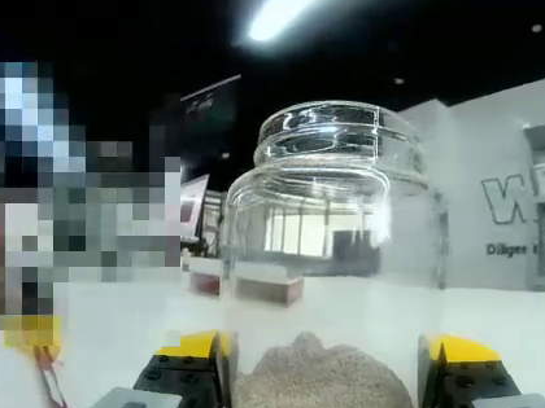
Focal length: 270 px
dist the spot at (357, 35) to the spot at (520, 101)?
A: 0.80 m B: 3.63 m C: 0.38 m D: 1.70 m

D: 1.70 m

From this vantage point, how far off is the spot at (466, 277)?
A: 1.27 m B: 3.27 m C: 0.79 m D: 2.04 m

D: 2.04 m

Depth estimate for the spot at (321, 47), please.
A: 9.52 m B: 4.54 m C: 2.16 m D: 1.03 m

C: 2.16 m

